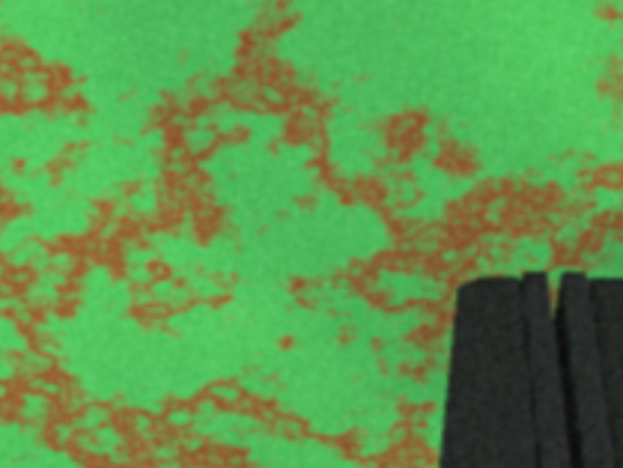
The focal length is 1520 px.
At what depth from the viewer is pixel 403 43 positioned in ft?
1.42

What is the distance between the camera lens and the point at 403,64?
438 mm

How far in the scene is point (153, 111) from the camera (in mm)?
450

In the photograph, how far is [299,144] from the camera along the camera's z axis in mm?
459

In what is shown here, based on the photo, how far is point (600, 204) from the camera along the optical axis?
1.566 feet

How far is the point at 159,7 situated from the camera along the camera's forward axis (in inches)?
16.66
